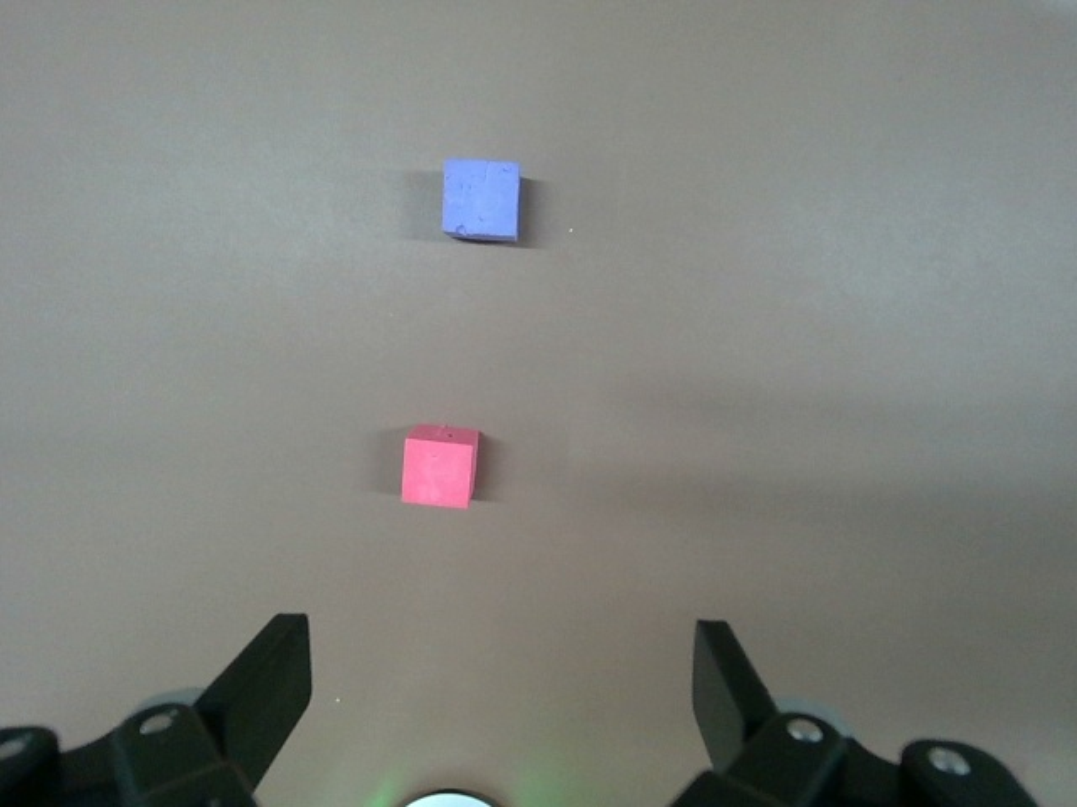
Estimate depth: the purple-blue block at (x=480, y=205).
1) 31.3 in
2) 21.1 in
2

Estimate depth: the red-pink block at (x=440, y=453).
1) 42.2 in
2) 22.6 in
2

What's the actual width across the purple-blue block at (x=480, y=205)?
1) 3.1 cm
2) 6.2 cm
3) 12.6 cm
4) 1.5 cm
2

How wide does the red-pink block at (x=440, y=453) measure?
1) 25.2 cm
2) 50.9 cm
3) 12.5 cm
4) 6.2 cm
4

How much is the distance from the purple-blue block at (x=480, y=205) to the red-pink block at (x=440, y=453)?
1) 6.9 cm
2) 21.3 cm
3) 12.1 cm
2

